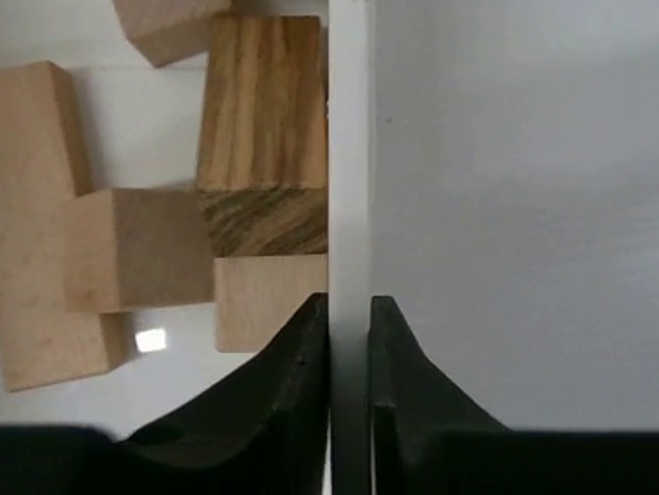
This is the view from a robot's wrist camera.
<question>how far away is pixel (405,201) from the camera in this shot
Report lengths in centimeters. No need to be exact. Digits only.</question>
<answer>21</answer>
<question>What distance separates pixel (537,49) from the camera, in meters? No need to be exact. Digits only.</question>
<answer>0.21</answer>
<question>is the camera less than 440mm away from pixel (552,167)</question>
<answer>yes</answer>
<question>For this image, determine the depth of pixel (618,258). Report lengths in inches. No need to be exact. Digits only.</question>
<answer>8</answer>
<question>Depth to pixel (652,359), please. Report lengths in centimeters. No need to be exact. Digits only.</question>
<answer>21</answer>
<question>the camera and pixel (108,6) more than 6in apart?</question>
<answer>yes</answer>
